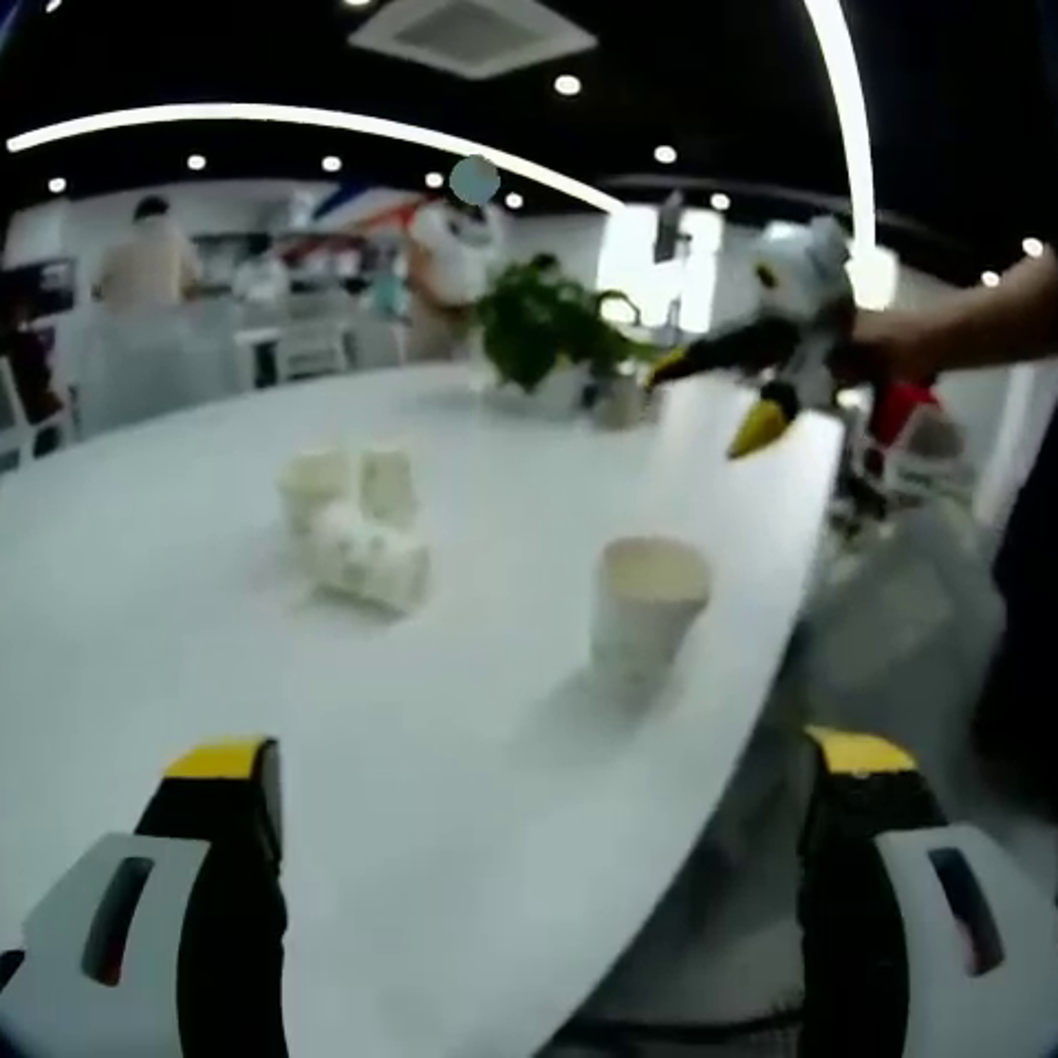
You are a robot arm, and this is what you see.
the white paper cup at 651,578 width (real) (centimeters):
6.1
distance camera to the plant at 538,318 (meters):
0.753
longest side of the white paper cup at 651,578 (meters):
0.093
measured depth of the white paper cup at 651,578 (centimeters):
27.8
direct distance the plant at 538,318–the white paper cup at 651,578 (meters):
0.631
